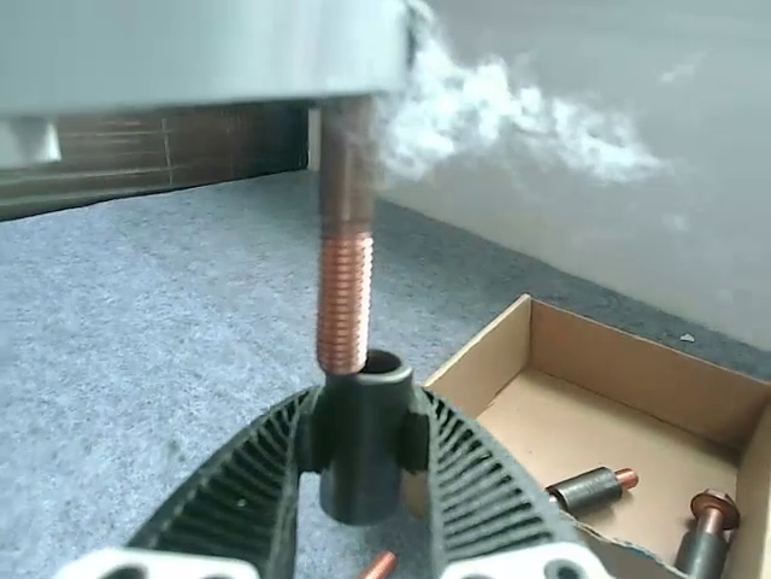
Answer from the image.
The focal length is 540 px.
Would the part of the cardboard box located at 576,395 survive a crop that discards the left half of the image?
yes
Would a gripper nudging the cardboard box located at 576,395 straight to the image's vertical midline push it right or left?
left
